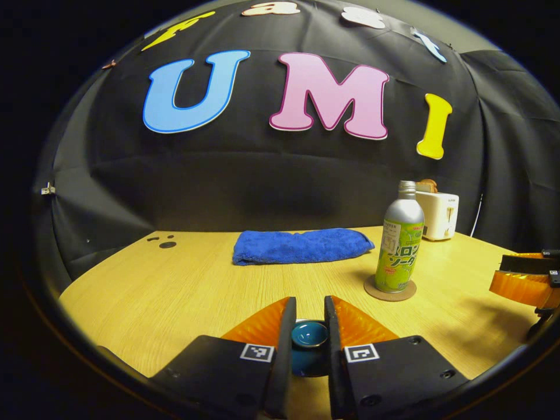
Q: Give the pixel coordinates of the blue towel. Don't guess: give 'skip' if it isn't shown.
A: (299, 245)
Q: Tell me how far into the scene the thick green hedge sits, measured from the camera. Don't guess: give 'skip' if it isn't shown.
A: skip
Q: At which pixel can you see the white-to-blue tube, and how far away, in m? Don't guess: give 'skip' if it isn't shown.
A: skip
Q: Give a pixel on a round coaster, and its distance along the optical axis in m. Don't guess: give 'skip' if it isn't shown.
A: (390, 296), 0.225m
Q: Locate a white toaster with one point. Don't guess: give 'skip' if it isn't shown.
A: (440, 214)
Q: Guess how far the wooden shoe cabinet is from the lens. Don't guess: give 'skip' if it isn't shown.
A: skip
Q: Quick one: depth of point (298, 222)?
A: 0.581m
